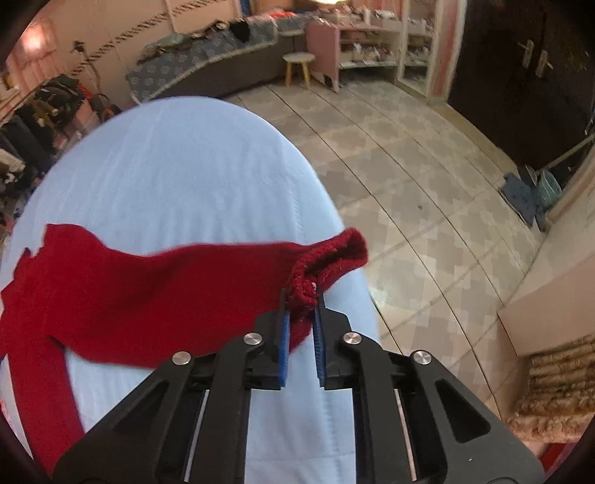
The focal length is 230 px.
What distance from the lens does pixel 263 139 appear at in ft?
0.816

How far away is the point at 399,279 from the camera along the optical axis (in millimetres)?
881

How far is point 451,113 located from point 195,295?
7.767 ft

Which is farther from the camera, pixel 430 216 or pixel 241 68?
pixel 241 68

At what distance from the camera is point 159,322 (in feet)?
0.448

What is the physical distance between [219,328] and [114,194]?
0.856 feet

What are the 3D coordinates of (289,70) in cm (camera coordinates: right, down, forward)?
(-8.0, -154.9, 172.2)

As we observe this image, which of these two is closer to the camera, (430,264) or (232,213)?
(232,213)

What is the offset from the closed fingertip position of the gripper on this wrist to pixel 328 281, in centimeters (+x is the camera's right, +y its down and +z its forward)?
(1.8, -1.0, 0.7)

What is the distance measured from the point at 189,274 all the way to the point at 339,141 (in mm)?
1381

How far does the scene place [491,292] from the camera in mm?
782

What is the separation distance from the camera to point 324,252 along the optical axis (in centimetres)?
13.6

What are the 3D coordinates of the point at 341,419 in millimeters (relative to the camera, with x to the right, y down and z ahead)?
(28, 115, 110)

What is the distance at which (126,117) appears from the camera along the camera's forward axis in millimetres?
394

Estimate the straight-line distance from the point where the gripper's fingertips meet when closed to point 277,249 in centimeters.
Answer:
4.0

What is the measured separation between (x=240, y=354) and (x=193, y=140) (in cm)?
29.2

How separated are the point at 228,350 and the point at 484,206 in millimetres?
1491

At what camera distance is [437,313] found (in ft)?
2.579

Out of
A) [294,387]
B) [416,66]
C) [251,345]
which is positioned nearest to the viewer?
[251,345]

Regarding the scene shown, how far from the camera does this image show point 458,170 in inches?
45.69

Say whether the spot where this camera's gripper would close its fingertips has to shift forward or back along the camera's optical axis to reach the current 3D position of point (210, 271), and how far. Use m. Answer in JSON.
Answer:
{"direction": "forward", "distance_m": 0.022}

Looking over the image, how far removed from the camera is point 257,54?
1535mm

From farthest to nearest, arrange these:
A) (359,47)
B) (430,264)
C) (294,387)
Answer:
(359,47)
(430,264)
(294,387)

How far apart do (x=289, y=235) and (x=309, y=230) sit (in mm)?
16

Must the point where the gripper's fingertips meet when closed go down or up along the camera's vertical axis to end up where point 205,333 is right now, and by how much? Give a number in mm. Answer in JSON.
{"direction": "down", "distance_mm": 27}

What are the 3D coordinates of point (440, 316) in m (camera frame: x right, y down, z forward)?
(0.591, 0.326, 0.779)
